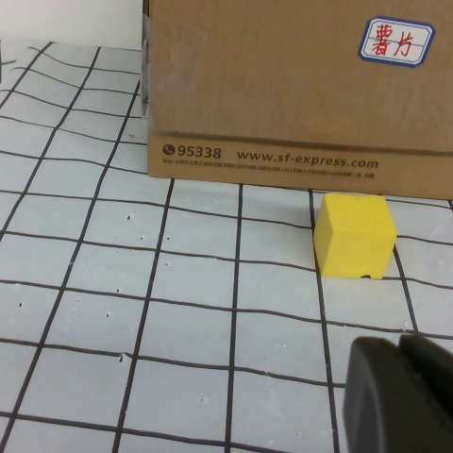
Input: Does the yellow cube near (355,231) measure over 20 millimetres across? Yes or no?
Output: yes
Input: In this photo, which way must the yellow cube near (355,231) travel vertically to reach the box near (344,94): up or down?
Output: up
